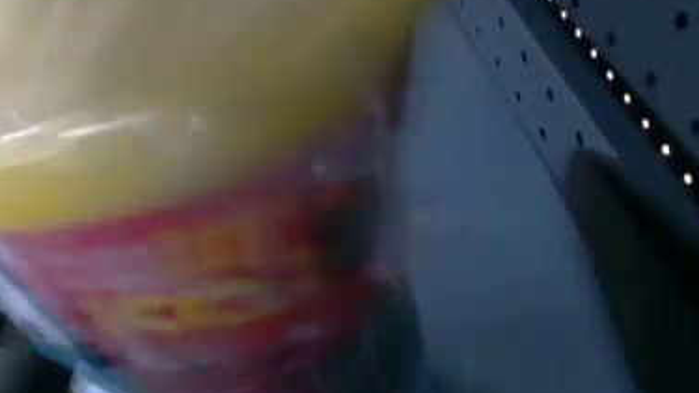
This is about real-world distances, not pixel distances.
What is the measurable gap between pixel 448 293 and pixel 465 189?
51 mm

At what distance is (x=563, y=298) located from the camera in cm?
24.7

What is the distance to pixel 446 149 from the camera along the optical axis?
29.2 cm

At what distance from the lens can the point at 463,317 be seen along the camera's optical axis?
248 mm

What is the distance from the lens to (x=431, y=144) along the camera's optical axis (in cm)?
29.5

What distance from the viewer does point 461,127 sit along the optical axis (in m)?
0.30

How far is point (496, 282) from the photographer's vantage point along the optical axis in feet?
0.83

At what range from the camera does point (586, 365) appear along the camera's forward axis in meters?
0.23

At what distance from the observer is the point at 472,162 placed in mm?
286

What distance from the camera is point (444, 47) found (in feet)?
1.07

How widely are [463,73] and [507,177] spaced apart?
66 millimetres

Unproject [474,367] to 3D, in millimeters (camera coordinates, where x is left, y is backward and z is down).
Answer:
(-47, -236, 65)

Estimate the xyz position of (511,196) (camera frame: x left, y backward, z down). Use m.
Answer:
(-0.070, -0.275, 0.000)

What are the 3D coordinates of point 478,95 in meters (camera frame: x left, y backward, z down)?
(-0.063, -0.306, -0.050)
